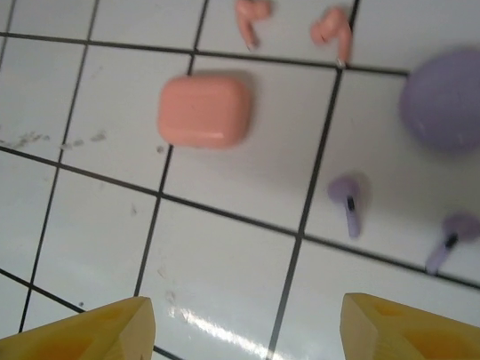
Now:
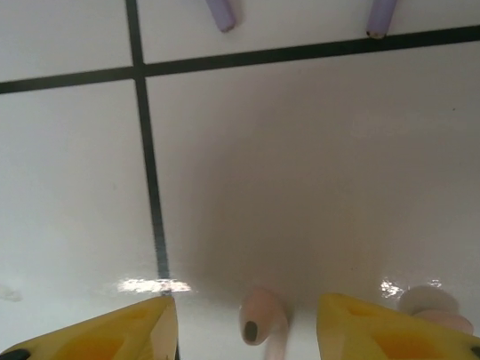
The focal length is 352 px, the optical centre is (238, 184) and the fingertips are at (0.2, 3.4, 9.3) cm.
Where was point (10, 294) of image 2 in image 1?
[181, 317]
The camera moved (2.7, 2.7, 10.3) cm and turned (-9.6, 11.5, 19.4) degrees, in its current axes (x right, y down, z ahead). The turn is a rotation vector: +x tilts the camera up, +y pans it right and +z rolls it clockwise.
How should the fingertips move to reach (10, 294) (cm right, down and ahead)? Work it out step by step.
Match in image 1: (181, 317)
Lens distortion: small
With the camera's turn undone = (181, 317) rotated by (9.6, -11.5, -19.4) degrees = (150, 281)
Shift in x = 150 - 10 = 140 px
Pixels from centre = 150 - 238 = -88 px
Depth = (focal length * move right - pixels from centre * move ahead) / shift = (352 * 2.7 - (-88) * 10.3) / 140 = (950.4 - (-906.4)) / 140 = 1856.8 / 140 = 13.3 cm
Right of the camera ≈ -8.8 cm
Down from the camera ≈ 4.2 cm
Offset = (right, down, depth) - fingertips = (-8.8, 4.2, 13.3) - (0.2, 3.4, 9.3) = (-9.0, 0.8, 4.0) cm
Between the fingers? no
